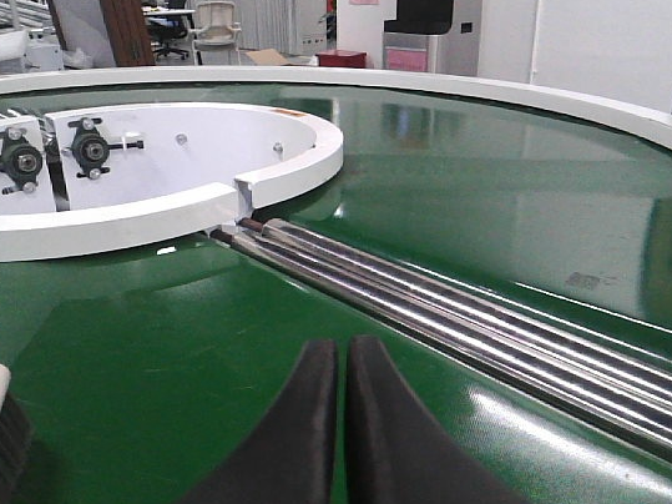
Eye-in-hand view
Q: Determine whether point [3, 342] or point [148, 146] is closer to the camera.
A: point [3, 342]
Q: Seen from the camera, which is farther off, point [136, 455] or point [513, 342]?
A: point [513, 342]
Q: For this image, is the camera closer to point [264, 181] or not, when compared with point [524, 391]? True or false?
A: false
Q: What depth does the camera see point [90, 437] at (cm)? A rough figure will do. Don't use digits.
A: thirty-seven centimetres
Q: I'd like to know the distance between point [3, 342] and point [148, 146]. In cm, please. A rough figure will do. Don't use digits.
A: seventy centimetres
